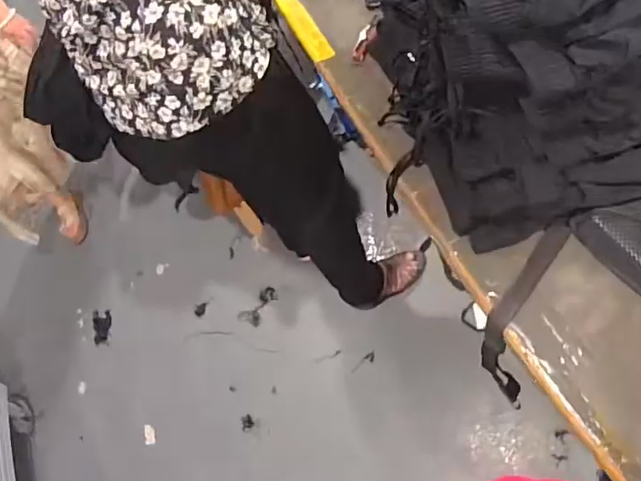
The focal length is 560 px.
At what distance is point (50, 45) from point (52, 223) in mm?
928

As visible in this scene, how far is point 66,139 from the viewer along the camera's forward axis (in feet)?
4.913

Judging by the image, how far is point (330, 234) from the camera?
1170 mm

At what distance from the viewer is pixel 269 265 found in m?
1.612

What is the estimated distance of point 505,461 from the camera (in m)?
1.158

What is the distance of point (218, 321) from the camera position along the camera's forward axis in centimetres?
159.3

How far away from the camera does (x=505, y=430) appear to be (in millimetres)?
1195

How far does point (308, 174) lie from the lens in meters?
1.025

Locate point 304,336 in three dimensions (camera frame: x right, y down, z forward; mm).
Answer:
(-49, 249, 1471)

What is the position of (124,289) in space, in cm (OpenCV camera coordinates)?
(-66.0, 16.2, 177.5)

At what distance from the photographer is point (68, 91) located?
1.274 m

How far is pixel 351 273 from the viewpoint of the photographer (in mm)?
1282

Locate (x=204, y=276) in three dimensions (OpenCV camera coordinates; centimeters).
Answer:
(-35.8, 10.9, 169.0)
